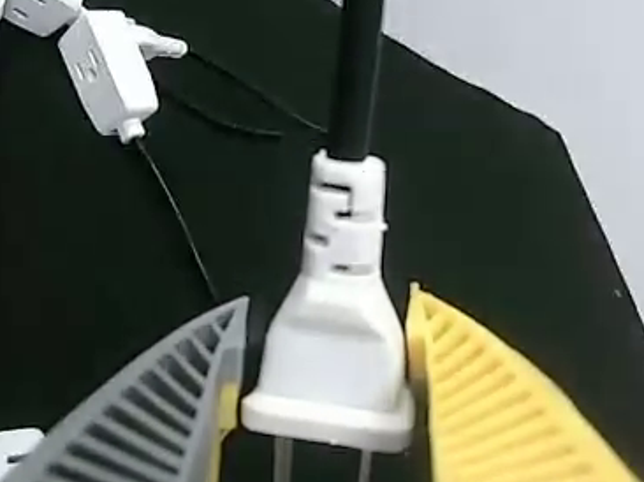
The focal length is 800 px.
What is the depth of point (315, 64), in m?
0.52
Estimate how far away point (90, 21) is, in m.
0.34
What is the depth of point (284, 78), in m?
0.48
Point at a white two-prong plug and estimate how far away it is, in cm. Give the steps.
Location: (331, 387)
Endpoints: (322, 442), (372, 156)
Apparent size = √((372 − 322)² + (442 − 156)²) = 290 px
Real size ≈ 4.0 cm
Depth = focal length × real size ÷ apparent size = 800 × 4.0 ÷ 290 = 11.0 cm
